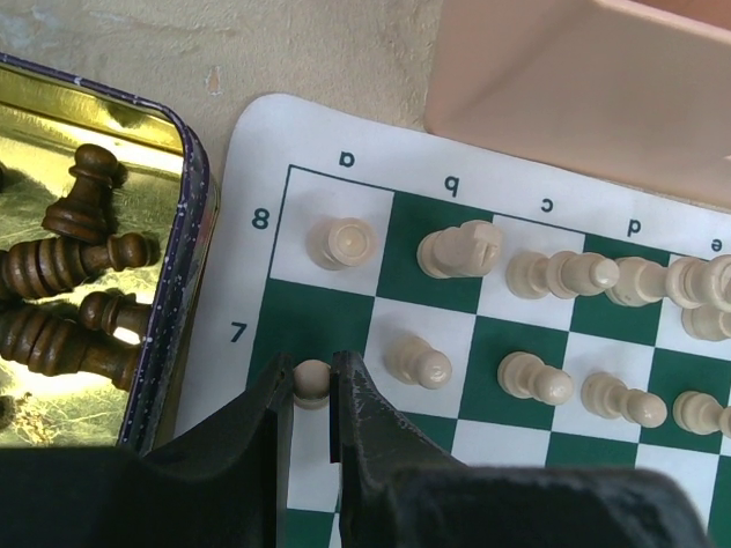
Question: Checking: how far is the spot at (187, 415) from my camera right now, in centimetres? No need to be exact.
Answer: 15 cm

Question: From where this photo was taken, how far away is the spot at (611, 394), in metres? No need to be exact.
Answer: 0.17 m

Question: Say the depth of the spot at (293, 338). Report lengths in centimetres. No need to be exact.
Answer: 16 cm

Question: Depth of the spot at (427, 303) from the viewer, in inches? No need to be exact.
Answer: 7 in

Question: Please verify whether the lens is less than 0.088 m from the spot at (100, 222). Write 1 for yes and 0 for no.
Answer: 0

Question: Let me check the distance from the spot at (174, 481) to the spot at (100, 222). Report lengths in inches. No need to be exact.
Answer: 5 in

